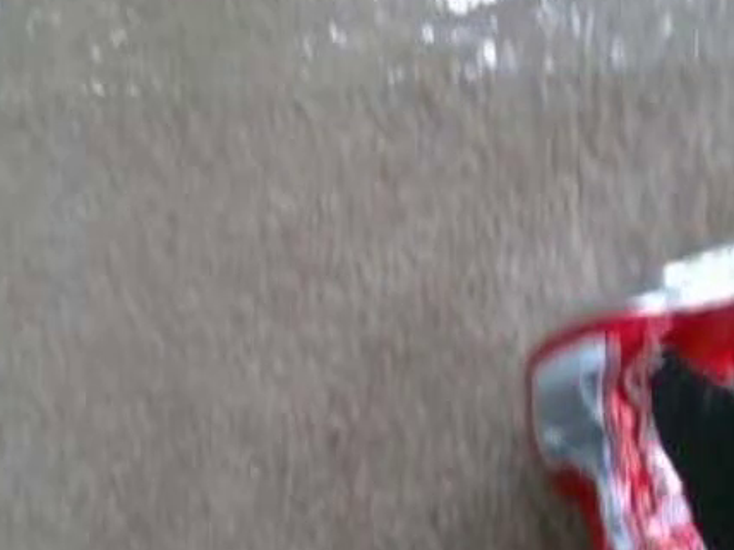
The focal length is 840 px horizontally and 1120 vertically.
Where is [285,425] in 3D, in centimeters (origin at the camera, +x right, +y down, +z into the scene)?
(-2.2, 3.1, 22.4)

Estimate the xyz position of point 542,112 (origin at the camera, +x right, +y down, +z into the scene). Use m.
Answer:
(0.044, -0.031, 0.229)

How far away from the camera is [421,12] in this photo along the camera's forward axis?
23.9 centimetres

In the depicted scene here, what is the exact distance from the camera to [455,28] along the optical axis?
0.237 m

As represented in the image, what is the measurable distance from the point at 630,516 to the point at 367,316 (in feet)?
0.275

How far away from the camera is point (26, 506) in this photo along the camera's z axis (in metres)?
0.230

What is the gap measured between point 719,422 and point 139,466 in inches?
6.31

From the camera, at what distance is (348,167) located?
0.769 ft

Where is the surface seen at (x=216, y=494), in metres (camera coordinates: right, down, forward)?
(-0.041, 0.045, 0.223)

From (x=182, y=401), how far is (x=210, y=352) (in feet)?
0.043

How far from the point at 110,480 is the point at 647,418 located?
0.465 ft

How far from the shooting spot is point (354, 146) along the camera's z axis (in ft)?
0.773

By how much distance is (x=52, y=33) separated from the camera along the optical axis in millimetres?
256

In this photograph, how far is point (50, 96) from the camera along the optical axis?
0.252m

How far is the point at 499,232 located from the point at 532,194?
0.011 meters

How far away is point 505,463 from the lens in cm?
21.5

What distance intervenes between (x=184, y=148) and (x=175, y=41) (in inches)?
0.99

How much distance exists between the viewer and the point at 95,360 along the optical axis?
0.236 metres
